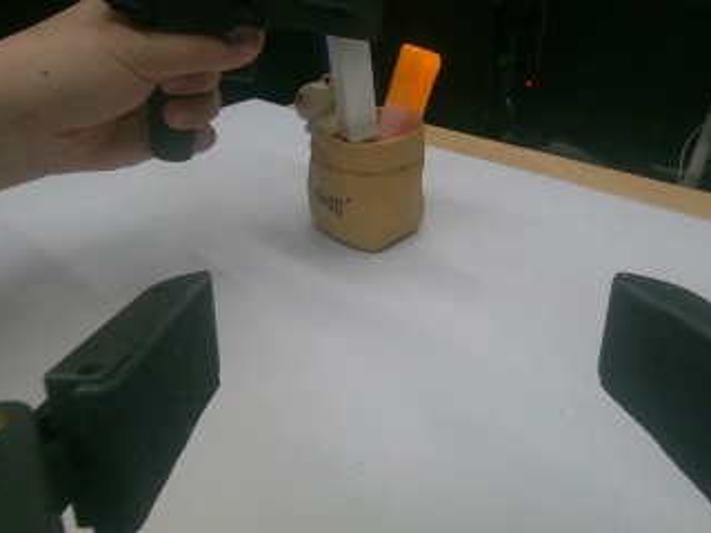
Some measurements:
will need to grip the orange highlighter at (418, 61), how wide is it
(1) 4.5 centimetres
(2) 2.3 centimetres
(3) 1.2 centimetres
2
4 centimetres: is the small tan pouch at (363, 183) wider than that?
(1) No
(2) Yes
2
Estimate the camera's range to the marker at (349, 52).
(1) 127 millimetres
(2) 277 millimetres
2
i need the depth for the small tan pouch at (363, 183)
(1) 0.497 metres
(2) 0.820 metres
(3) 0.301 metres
3
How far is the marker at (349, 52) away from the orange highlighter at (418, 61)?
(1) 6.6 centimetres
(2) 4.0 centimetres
2
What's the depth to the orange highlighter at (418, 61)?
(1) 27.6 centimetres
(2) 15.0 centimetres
1
